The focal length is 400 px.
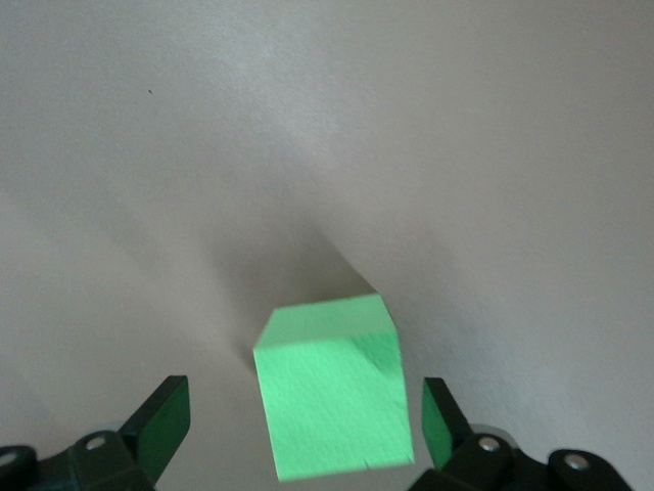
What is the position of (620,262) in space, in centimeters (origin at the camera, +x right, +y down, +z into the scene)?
(16.3, 0.7, 22.1)

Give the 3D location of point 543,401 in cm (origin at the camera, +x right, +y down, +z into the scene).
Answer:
(12.6, 8.9, 23.2)

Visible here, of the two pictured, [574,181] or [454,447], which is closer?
[454,447]

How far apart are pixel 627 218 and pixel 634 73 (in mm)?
76

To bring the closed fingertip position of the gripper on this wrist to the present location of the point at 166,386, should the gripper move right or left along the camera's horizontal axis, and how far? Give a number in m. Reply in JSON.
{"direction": "left", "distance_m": 0.048}

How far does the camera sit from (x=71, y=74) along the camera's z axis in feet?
0.672

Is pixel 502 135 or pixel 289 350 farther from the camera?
pixel 502 135

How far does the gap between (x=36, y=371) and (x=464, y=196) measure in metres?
0.263

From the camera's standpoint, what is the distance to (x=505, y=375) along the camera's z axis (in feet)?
0.752

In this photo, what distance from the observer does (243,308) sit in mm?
223

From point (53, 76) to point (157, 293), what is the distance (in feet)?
0.411

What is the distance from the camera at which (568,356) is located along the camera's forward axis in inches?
8.98

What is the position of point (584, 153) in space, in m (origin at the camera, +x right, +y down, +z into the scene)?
(0.137, -0.052, 0.212)

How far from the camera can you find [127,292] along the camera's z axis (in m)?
0.221

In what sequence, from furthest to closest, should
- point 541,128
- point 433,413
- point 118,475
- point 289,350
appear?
point 541,128 → point 289,350 → point 433,413 → point 118,475

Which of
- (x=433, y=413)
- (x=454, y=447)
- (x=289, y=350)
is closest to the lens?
(x=454, y=447)

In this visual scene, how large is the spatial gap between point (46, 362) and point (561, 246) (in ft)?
0.985

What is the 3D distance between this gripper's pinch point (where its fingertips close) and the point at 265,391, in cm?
1.7

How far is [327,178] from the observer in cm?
21.3

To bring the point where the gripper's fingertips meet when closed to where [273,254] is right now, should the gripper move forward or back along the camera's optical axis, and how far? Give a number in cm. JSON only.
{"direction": "forward", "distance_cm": 5.4}

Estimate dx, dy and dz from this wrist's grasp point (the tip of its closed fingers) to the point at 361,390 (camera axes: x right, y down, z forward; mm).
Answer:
(23, -3, 2)

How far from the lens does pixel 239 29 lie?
202 mm

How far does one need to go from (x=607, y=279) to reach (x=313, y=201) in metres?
0.172

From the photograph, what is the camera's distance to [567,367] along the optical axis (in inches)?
9.01

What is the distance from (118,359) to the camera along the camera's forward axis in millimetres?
226

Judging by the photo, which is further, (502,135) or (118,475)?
(502,135)

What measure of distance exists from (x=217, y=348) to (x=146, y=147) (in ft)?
0.383
